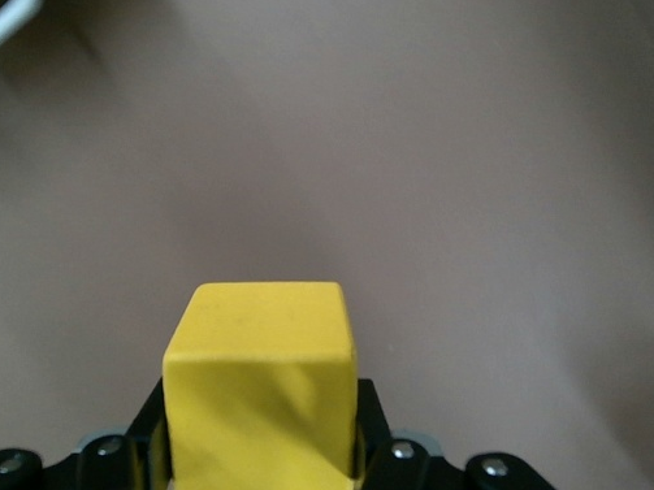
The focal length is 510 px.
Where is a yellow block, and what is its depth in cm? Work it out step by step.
Pixel: (258, 367)
Endpoints: (166, 398), (357, 395)
Size in the image = √((357 − 166)² + (398 − 395)²) = 191 px
True size ≈ 5.0 cm
Distance = focal length × true size ÷ size in the image = 510 × 5.0 ÷ 191 = 13.4 cm
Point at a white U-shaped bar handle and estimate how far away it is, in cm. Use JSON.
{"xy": [24, 3], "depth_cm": 34.6}
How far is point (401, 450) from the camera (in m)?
0.114
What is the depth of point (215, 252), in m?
0.515
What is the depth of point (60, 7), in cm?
46.3
